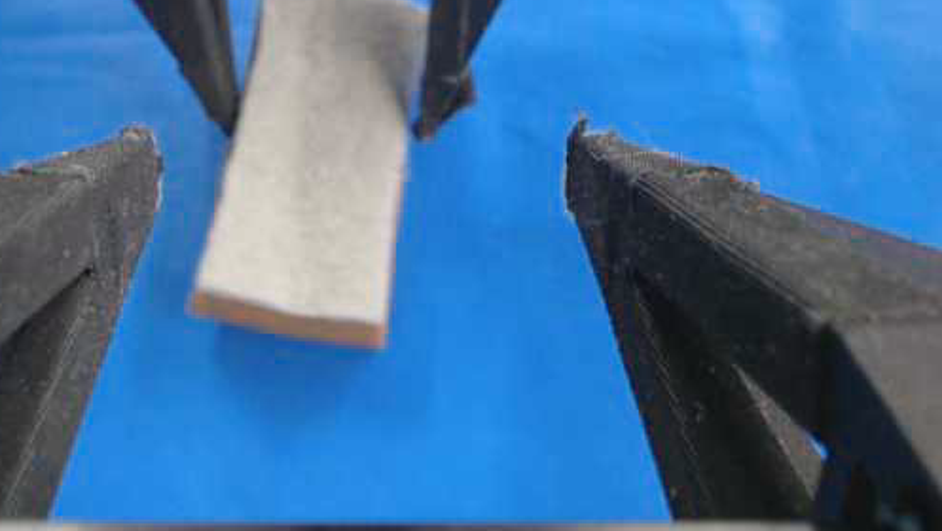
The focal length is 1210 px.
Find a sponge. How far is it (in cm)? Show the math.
Location: (300, 243)
Edges: (234, 141), (404, 180)
Apparent size = sqrt((404 - 234)**2 + (180 - 141)**2) = 174 px
Real size ~ 5.1 cm
Depth = focal length * real size / apparent size = 1210 * 5.1 / 174 = 35.5 cm
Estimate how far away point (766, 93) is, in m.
0.373
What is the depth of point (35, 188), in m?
0.133
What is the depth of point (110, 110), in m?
0.400
